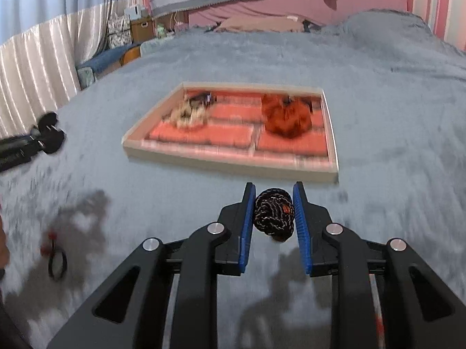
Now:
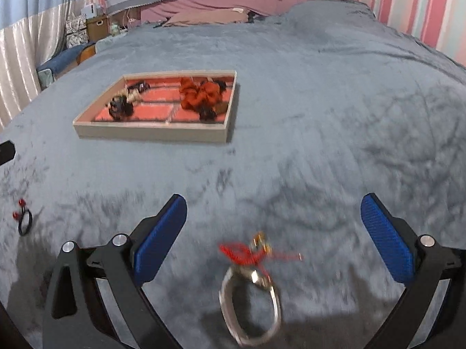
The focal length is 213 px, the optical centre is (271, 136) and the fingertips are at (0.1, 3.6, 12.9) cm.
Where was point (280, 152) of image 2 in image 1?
[396, 199]
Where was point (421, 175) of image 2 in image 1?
out of view
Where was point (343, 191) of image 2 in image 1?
[452, 240]
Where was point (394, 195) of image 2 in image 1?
out of view
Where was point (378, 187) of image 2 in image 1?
out of view
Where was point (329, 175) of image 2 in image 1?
[441, 223]
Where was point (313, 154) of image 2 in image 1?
[425, 200]
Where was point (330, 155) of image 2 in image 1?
[439, 200]
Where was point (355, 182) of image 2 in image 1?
[462, 230]
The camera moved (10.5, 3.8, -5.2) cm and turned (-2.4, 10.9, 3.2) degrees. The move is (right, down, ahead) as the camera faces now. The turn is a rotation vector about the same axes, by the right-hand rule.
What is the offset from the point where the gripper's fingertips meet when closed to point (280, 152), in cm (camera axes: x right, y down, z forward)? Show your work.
Same point in image 1: (396, 199)
Lens distortion: too large to triangulate
Depth: about 31.9 cm
Right of the camera = (x - centre x) * depth / focal length = (280 - 271) * 31.9 / 213 = 1.3 cm
Down from the camera = (y - centre y) * depth / focal length = (152 - 136) * 31.9 / 213 = 2.4 cm
Offset = (right, down, depth) - fingertips = (1.3, 2.4, 31.9) - (0.1, 3.6, 12.9) = (1.2, -1.2, 19.0) cm
Between the fingers? no
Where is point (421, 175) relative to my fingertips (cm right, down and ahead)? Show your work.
Same point in image 1: out of view, so can't triangulate
Depth: about 26.1 cm
Right of the camera: about 22.6 cm
Down from the camera: about 6.0 cm
Offset = (right, down, depth) - fingertips = (22.6, 6.0, 26.1) - (0.1, 3.6, 12.9) = (22.5, 2.4, 13.2) cm
Between the fingers? no
